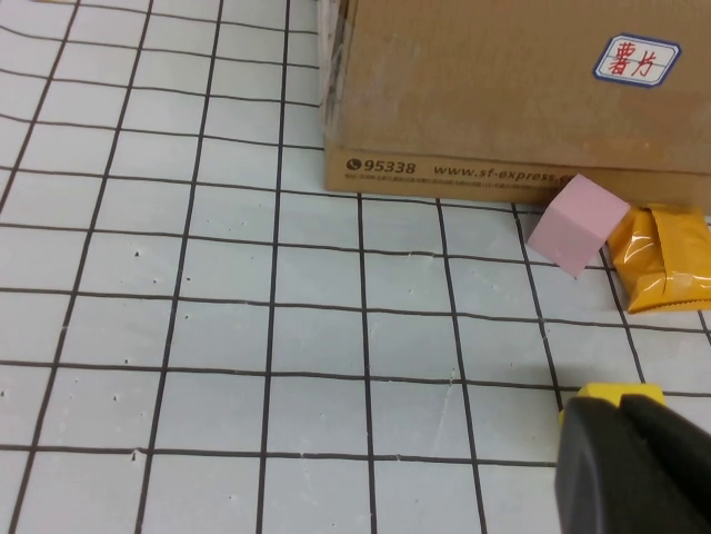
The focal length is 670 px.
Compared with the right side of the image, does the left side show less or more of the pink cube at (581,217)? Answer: less
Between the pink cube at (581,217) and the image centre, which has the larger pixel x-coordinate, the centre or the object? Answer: the object
